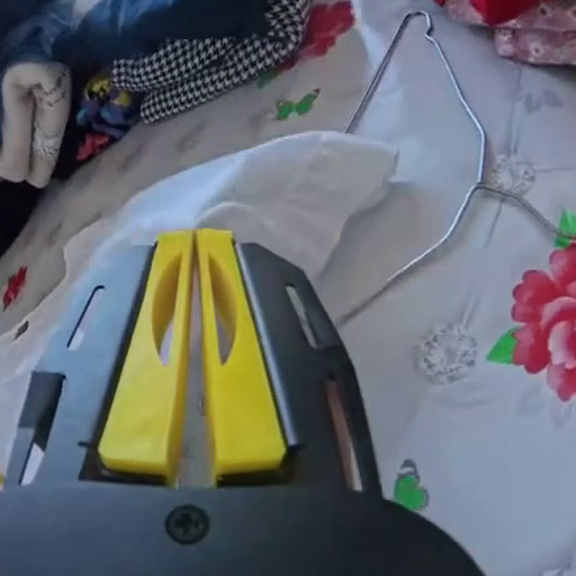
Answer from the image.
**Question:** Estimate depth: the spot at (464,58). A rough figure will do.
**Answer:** Depth: 30 cm.

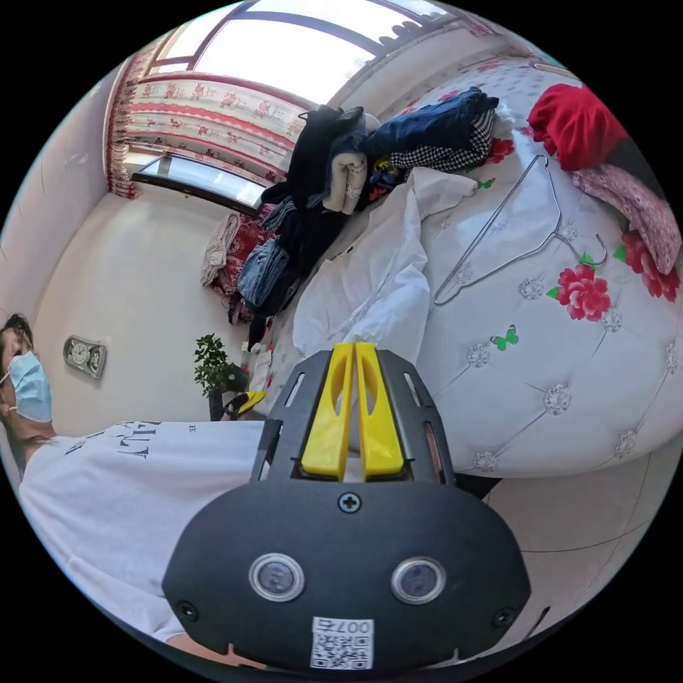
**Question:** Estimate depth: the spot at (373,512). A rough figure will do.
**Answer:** Depth: 4 cm.

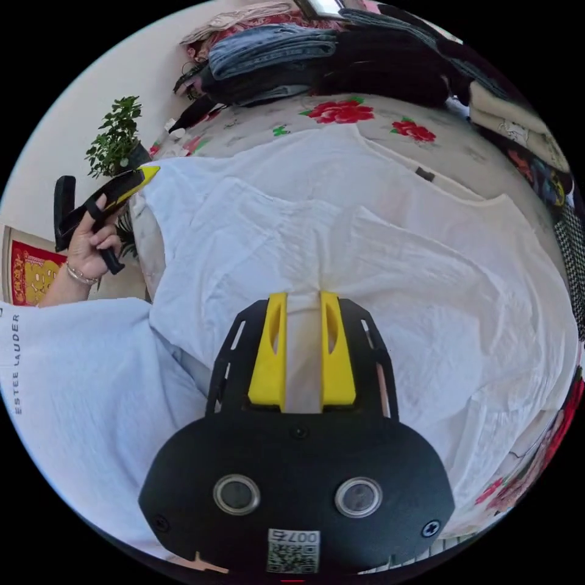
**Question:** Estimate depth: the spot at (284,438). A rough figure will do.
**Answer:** Depth: 4 cm.

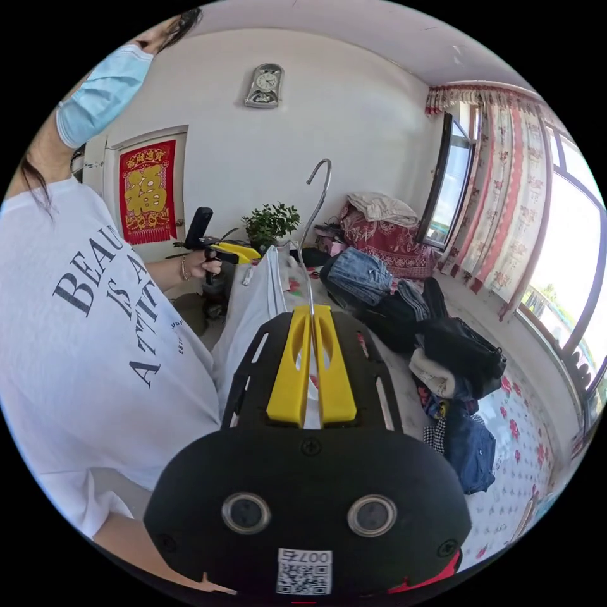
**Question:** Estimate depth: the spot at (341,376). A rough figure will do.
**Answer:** Depth: 7 cm.

